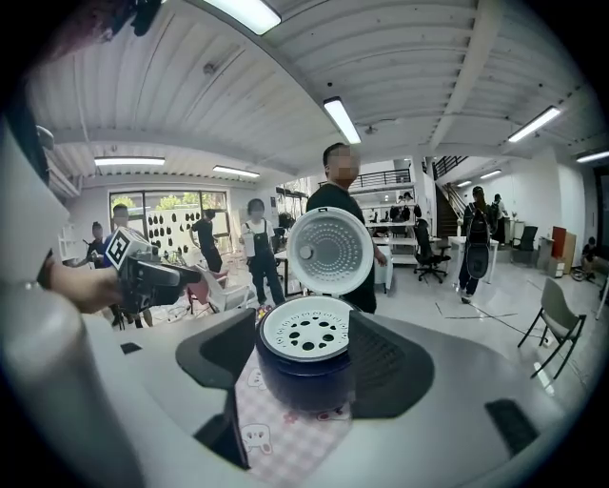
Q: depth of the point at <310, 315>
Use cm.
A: 36.9 cm
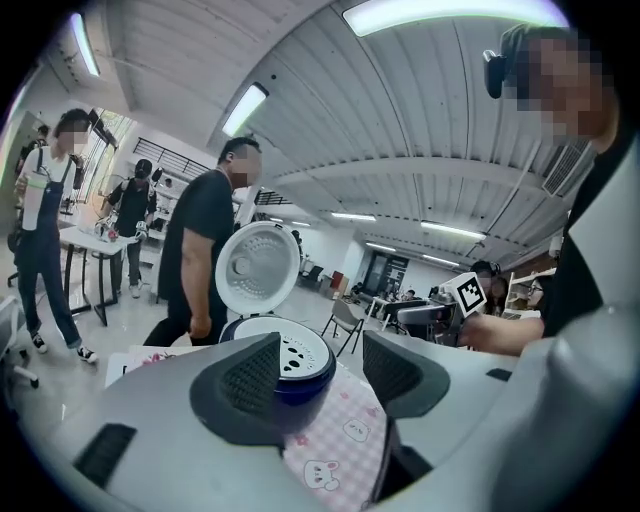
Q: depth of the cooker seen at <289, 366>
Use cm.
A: 29.1 cm
